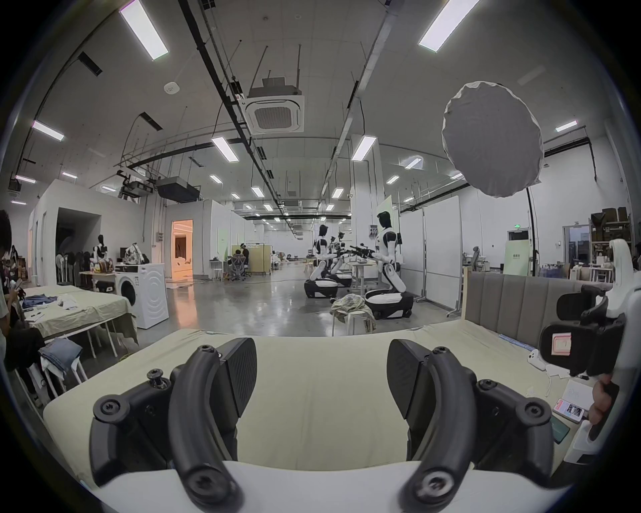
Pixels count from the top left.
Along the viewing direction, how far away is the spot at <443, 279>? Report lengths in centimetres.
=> roughly 271.7 cm
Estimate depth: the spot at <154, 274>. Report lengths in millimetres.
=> roughly 1935 mm
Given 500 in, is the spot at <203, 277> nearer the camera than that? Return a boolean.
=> true
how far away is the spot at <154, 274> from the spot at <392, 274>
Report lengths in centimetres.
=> roughly 340.4 cm
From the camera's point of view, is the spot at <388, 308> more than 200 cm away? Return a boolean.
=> true
